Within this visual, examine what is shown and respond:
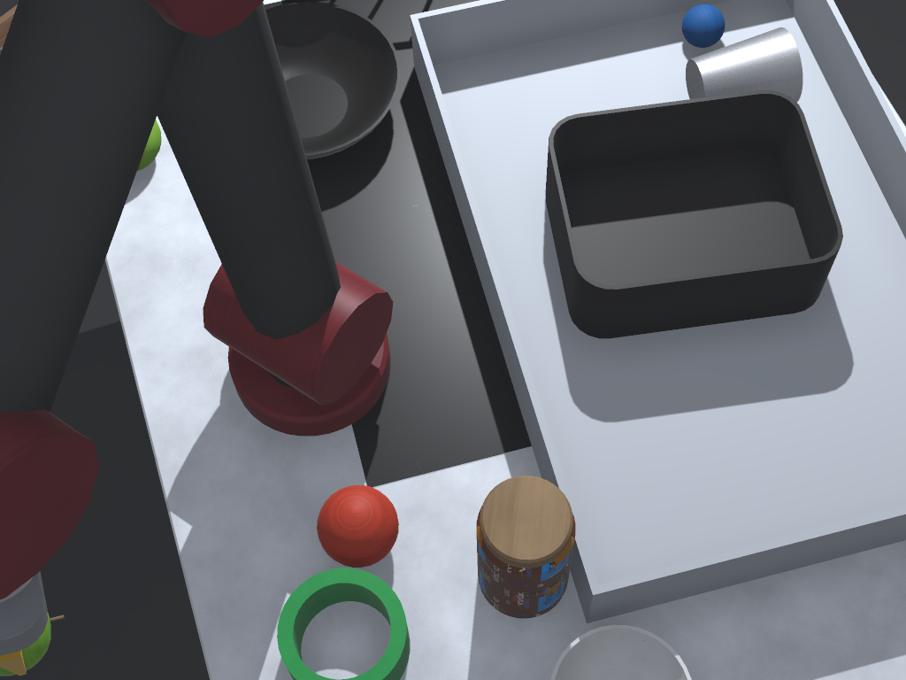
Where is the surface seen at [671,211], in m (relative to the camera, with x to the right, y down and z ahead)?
(0.207, -0.122, 1.240)

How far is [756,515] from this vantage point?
43.17 inches

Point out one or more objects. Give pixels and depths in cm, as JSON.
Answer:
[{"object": "ball", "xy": [703, 26], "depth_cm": 130.3}]

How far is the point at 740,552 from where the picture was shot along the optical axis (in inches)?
39.64

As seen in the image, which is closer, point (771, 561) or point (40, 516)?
point (40, 516)

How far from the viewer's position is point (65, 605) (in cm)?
204.5

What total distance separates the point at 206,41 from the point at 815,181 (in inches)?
25.27

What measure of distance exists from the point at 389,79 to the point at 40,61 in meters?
0.68

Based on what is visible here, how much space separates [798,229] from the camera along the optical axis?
1.23 m

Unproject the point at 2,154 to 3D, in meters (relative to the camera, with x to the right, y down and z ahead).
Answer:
(-0.223, -0.092, 0.647)

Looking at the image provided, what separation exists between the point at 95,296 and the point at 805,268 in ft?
4.97

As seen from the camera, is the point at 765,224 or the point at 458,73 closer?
the point at 765,224

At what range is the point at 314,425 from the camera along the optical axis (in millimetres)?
1123

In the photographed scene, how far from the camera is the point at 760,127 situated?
4.073 ft

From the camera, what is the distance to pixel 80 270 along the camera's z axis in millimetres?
675

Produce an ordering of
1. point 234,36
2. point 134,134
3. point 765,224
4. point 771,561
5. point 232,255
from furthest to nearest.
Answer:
point 765,224 > point 771,561 > point 232,255 > point 234,36 > point 134,134

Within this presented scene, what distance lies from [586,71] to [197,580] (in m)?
0.63

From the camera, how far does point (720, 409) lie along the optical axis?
1.14 meters
